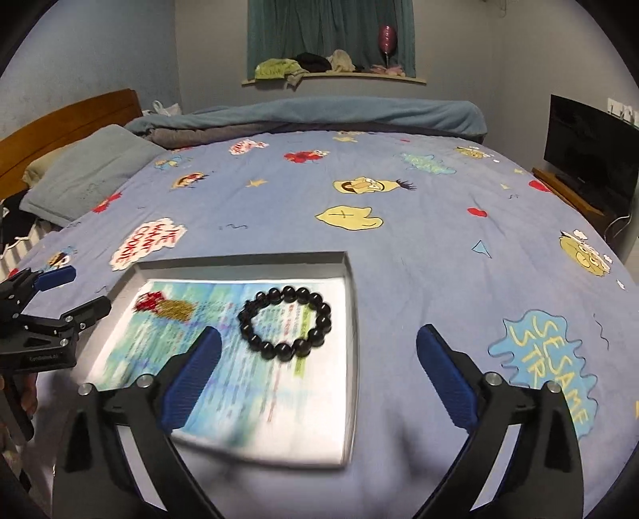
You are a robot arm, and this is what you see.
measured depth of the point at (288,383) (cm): 17.7
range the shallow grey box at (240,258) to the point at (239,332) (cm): 8.4
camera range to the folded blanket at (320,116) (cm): 93.7
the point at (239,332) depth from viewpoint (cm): 22.0
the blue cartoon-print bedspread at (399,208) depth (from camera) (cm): 38.4
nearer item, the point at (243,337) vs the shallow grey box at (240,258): point at (243,337)
